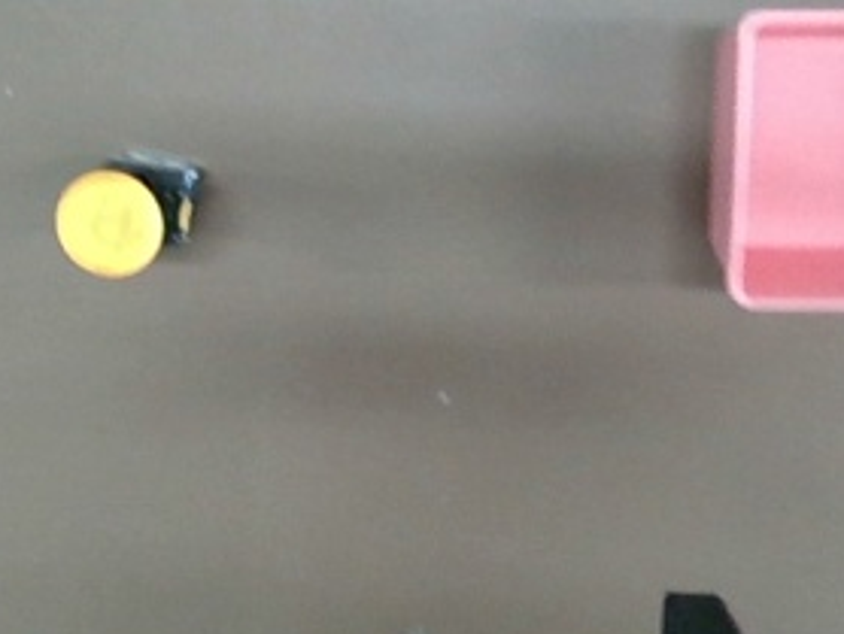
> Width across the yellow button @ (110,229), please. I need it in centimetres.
For the yellow button @ (110,229), the width is 3.9 centimetres.
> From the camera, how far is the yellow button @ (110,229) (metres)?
From the viewpoint of this photo, the yellow button @ (110,229) is 0.429 metres away.
